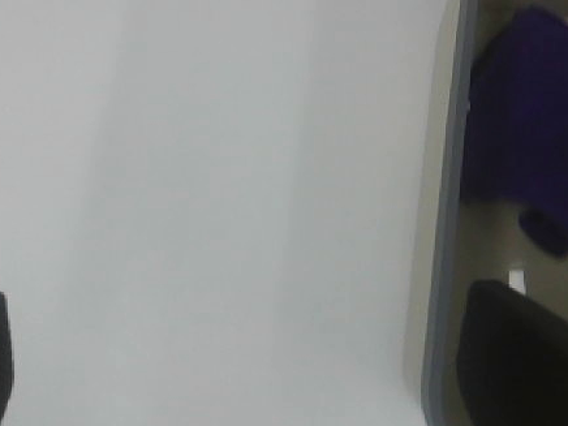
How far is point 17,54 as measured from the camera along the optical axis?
53.3 cm

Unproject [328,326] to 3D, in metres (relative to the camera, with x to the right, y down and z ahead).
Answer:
(0.032, 0.083, 0.491)

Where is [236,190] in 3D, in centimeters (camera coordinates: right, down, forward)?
(-3.7, -1.7, 51.0)

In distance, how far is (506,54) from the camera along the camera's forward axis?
49.8 centimetres

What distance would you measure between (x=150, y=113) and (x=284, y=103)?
0.361 feet

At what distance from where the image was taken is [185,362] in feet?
1.600

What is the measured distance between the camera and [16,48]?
1.750ft

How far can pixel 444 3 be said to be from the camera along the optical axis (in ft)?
1.759

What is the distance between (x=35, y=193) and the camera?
0.510 meters

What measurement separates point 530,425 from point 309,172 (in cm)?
41.4

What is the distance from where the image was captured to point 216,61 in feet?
1.742

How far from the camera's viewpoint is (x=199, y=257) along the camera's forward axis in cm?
50.1

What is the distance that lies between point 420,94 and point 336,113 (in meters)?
0.067

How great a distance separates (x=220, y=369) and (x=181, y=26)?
0.279 meters

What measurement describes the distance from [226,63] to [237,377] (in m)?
0.248

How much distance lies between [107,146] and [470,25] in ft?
1.026

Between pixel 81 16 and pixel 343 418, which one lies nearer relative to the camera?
pixel 343 418

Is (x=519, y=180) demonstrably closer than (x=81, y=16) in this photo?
Yes

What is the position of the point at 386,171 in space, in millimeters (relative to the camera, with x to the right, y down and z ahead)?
(79, -33, 512)

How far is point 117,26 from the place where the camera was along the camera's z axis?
53.7 cm
